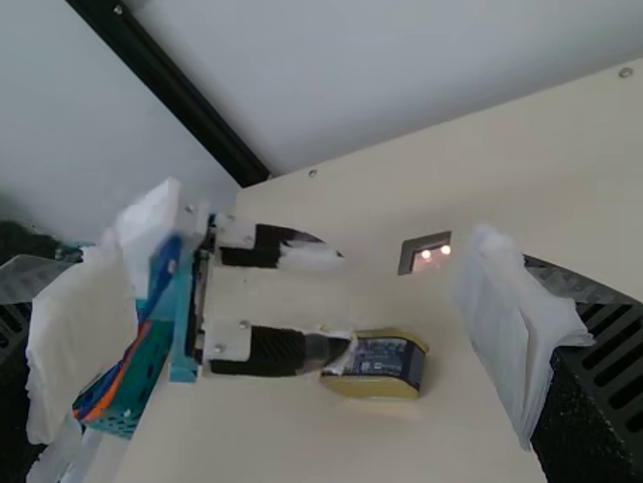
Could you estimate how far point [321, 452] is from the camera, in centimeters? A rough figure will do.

That's 54cm.

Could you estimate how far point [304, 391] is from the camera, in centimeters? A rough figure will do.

That's 61cm.

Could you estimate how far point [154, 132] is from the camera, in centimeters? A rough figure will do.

That's 99cm.

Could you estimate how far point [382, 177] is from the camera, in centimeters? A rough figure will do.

That's 76cm.

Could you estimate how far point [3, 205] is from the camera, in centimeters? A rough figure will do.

That's 131cm.

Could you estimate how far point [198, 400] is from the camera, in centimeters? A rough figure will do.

That's 70cm.

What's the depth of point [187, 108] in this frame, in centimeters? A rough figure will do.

Somewhere near 87cm.

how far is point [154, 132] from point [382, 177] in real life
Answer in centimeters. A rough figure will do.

I'd say 45cm.

